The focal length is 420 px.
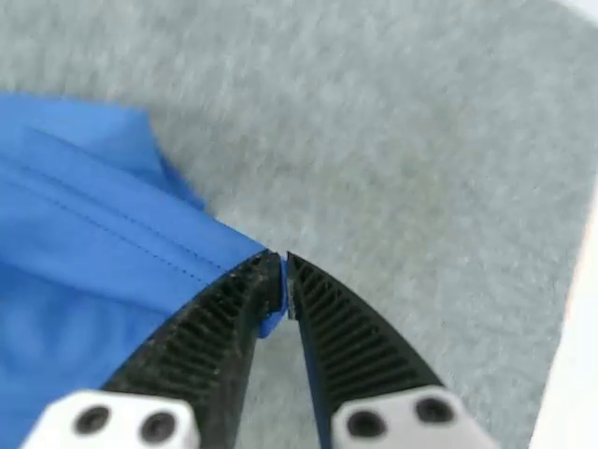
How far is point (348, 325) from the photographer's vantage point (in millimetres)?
101

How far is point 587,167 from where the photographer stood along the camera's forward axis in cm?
39.9

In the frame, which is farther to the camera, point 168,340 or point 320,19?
point 320,19

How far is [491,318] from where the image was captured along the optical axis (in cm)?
36.8

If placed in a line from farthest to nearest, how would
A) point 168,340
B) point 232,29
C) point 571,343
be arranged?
1. point 571,343
2. point 232,29
3. point 168,340

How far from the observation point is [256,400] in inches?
11.66

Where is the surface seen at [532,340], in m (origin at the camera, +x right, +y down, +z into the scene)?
(0.216, 0.110, 0.386)

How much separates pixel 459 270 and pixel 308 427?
6.79 inches

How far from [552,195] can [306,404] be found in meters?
0.284

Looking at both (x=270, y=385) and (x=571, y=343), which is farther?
(x=571, y=343)

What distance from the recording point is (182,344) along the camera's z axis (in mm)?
94

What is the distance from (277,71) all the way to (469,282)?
23.2 cm

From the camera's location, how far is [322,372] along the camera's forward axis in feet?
0.291

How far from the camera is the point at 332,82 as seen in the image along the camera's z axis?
0.301 meters

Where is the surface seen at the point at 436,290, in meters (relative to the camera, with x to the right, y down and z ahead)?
(0.116, 0.059, 0.346)

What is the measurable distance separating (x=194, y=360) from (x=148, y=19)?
232mm

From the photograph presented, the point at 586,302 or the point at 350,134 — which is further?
the point at 586,302

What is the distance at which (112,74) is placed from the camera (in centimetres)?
25.0

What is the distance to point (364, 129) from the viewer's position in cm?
31.3

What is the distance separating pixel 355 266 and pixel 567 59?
0.901ft

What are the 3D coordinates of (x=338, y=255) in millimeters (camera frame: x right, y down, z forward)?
(33, 28, 311)

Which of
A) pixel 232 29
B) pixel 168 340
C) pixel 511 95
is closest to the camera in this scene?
pixel 168 340

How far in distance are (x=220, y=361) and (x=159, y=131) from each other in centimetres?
20.1
